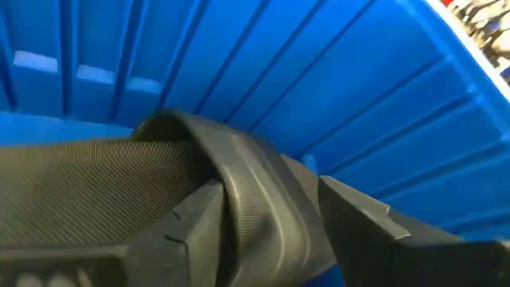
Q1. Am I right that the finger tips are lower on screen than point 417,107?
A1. Yes

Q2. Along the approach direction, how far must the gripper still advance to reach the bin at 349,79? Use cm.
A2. Roughly 10.5 centimetres

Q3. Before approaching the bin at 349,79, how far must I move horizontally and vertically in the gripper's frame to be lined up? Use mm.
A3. Right 62 millimetres, up 31 millimetres

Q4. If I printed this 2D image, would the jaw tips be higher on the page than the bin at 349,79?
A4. No

